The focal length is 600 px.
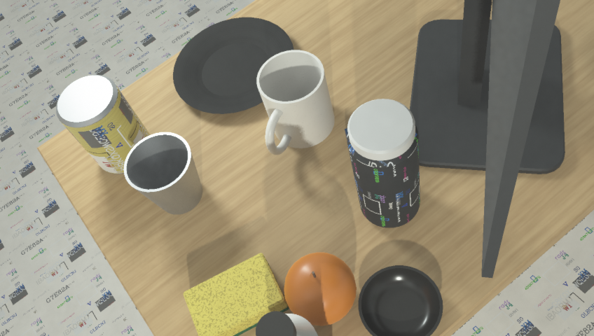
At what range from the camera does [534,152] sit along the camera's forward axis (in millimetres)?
655

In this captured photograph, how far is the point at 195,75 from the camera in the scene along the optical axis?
2.656 feet

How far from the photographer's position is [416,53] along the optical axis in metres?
0.759

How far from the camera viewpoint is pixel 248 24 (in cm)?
83.3

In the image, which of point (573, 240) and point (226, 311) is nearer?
point (226, 311)

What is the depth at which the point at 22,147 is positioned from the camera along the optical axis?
1913 mm

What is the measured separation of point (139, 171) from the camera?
687 mm

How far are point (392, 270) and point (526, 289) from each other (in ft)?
3.002

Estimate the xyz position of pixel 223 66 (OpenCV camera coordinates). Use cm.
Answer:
(-10.0, -13.7, 81.4)

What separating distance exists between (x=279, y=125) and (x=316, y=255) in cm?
17.9

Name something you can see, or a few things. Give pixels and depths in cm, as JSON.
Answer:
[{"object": "bowl", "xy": [400, 303], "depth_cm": 60.3}, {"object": "cup", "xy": [162, 169], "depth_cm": 71.6}, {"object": "jar", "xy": [385, 162], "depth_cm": 53.8}, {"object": "plate", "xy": [227, 64], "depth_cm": 81.5}]

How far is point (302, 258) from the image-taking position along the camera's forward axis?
23.26 inches

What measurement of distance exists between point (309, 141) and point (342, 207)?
93mm

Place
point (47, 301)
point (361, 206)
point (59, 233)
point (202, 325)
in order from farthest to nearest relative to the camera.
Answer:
point (59, 233) → point (47, 301) → point (361, 206) → point (202, 325)

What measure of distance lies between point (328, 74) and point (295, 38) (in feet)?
0.269

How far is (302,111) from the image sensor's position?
0.666 metres

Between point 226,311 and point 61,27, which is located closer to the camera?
point 226,311

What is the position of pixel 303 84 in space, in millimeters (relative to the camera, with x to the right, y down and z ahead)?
(8, -102, 738)
